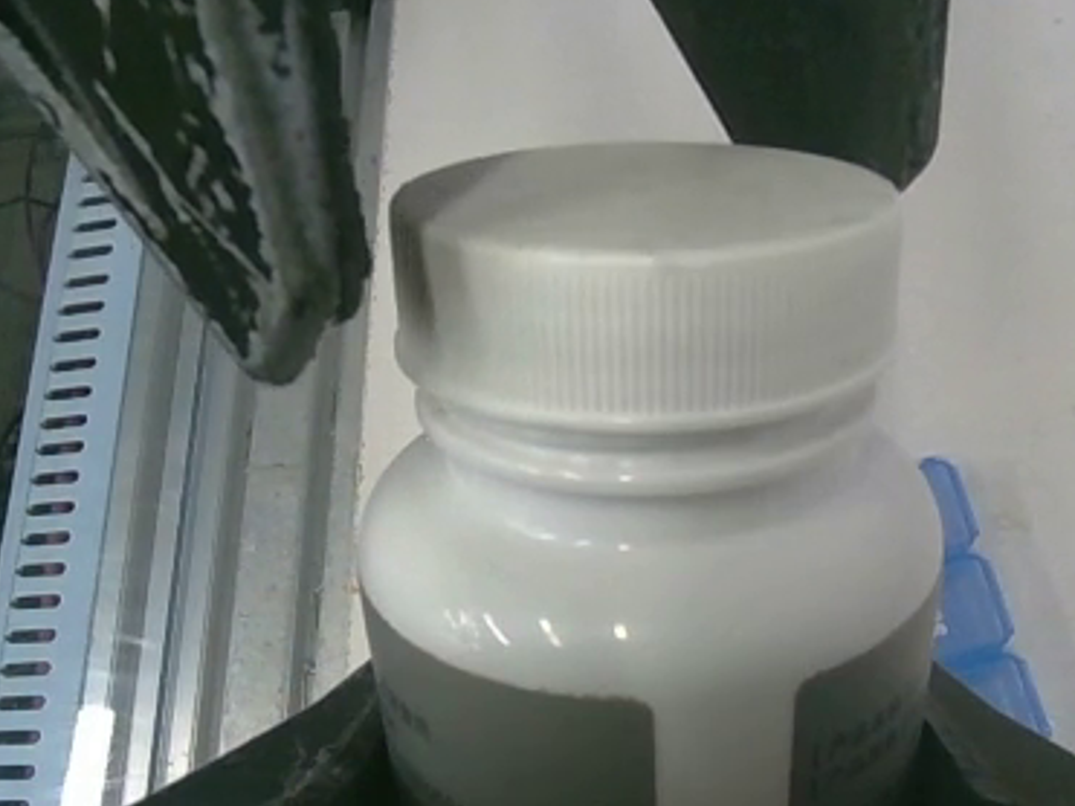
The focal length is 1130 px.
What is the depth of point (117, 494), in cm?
37.8
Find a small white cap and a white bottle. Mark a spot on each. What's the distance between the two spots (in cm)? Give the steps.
Small white cap: pixel (638, 285), depth ≈ 7.2 cm
White bottle: pixel (650, 549), depth ≈ 8.1 cm
Difference across the image ≈ 1.7 cm
Depth difference = 8.1 − 7.2 = 0.9 cm
Distance = √(difference across the image² + depth difference²) = √(1.7² + 0.9²) = 1.9 cm
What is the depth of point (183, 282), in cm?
7.6
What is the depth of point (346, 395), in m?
0.376
